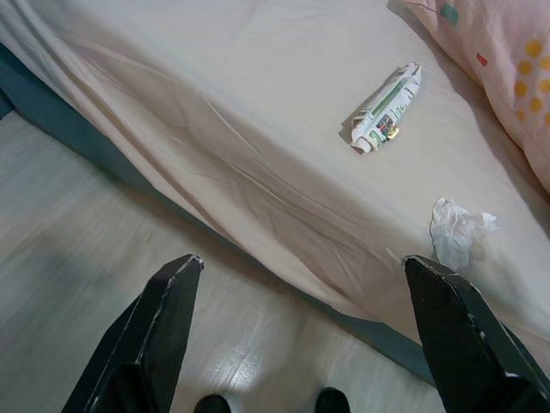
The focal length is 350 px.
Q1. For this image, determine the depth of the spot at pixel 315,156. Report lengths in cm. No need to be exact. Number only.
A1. 36

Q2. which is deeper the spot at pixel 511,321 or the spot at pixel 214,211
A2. spot at pixel 214,211

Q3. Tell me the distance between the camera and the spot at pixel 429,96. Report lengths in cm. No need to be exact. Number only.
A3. 44

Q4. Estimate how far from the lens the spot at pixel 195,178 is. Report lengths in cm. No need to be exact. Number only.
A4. 44

